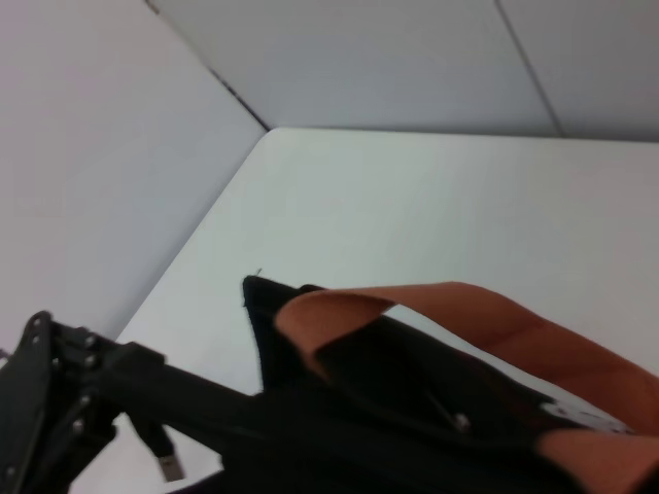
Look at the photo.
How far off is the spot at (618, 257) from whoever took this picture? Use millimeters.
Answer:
393
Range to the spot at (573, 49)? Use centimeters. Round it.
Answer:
39
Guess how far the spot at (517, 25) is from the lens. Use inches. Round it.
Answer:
16
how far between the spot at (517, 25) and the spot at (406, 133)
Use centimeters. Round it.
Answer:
21
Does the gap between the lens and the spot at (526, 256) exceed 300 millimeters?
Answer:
yes
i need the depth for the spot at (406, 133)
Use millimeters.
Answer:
602
